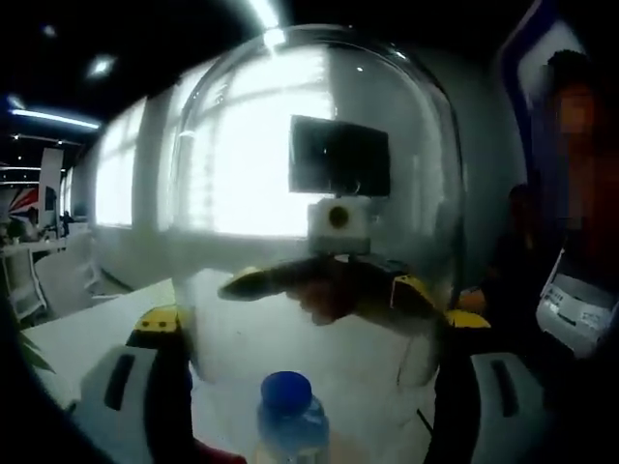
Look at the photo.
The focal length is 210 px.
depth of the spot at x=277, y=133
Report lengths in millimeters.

Close to 1454 millimeters.

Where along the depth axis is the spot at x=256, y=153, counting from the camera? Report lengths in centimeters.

Somewhere near 148.3 centimeters.

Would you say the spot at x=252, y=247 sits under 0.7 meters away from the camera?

nope

